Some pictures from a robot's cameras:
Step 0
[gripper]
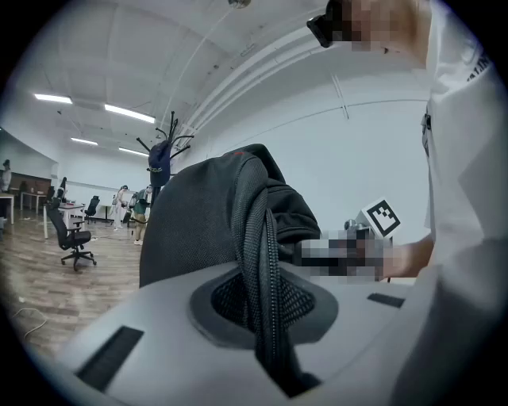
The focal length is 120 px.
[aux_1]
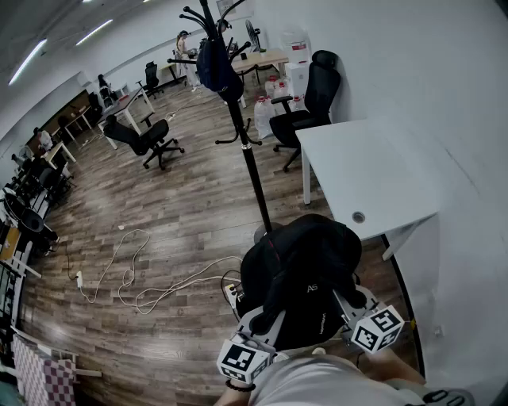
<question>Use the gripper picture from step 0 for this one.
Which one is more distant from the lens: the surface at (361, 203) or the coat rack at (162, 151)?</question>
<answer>The surface at (361, 203)</answer>
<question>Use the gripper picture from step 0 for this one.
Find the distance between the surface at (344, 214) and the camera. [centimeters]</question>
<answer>About 78.5 centimetres</answer>
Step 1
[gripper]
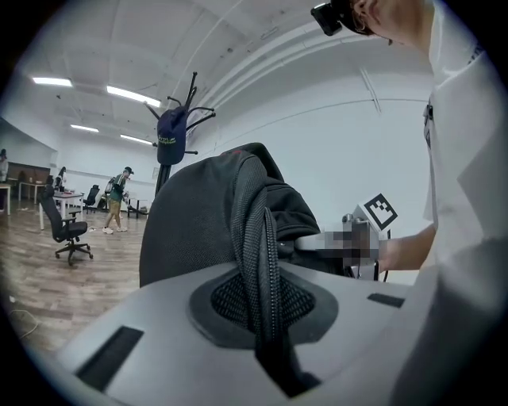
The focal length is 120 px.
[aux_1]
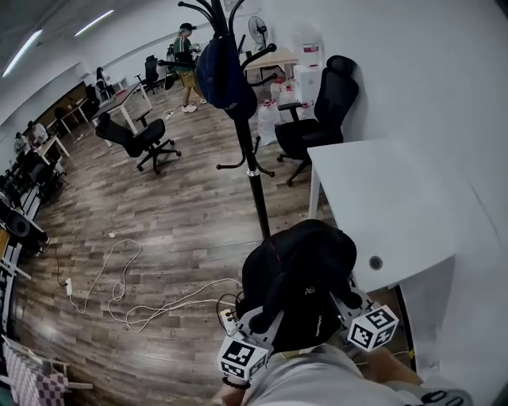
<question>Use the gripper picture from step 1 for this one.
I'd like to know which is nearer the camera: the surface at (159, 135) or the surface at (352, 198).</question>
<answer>The surface at (159, 135)</answer>
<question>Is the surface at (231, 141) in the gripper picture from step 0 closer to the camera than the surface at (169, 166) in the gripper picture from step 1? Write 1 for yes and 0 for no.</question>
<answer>0</answer>
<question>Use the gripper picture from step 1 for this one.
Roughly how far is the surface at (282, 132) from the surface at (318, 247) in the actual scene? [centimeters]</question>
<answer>About 135.7 centimetres</answer>
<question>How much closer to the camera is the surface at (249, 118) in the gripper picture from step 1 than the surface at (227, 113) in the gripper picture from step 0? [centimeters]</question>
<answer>50.6 centimetres</answer>
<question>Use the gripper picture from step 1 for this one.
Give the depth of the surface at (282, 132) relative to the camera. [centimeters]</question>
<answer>About 120.9 centimetres</answer>
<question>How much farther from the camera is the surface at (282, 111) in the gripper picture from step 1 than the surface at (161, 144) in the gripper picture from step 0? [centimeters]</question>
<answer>70.2 centimetres</answer>
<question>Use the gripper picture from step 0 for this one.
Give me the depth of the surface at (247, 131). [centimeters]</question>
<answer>About 160.9 centimetres</answer>
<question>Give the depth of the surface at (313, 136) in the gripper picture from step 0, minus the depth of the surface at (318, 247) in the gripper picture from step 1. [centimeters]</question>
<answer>81.9 centimetres</answer>
